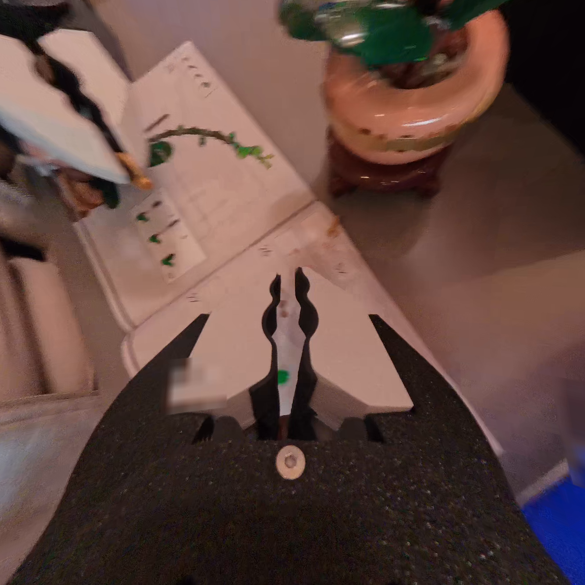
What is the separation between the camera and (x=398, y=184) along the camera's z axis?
0.153 meters

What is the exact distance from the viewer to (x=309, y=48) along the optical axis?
0.204 metres

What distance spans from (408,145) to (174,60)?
0.786 ft

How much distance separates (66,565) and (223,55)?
1.011 feet

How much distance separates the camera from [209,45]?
22.0cm

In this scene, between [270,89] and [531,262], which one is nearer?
[531,262]

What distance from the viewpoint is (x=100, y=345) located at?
0.192 m

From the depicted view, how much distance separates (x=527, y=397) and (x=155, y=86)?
368mm

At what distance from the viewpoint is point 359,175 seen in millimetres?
156

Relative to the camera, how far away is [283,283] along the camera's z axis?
177mm

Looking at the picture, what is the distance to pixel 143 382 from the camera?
69 mm

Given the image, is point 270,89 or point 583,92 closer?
point 583,92

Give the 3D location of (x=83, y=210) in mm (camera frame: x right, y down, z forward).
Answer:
(-181, -71, 213)

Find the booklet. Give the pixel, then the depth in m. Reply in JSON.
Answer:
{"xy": [221, 196], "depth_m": 0.195}

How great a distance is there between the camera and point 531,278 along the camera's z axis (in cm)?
15.4

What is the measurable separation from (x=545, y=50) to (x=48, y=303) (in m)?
0.387

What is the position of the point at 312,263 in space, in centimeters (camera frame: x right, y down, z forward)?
(1.4, -2.1, 17.6)
